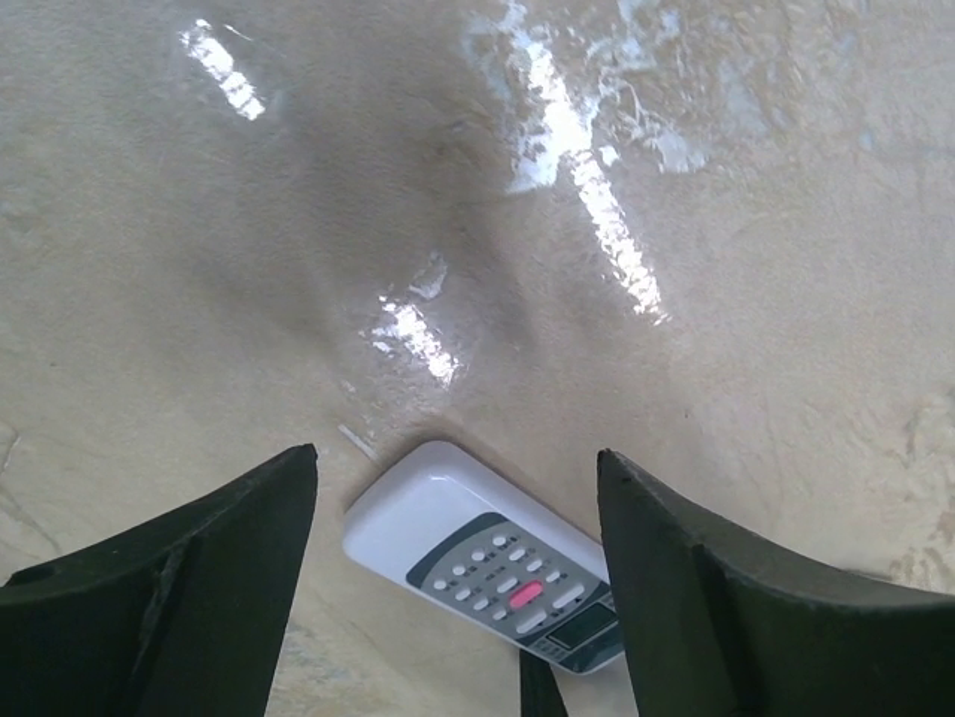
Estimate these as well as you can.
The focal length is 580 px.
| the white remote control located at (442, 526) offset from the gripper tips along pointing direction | 7 mm |
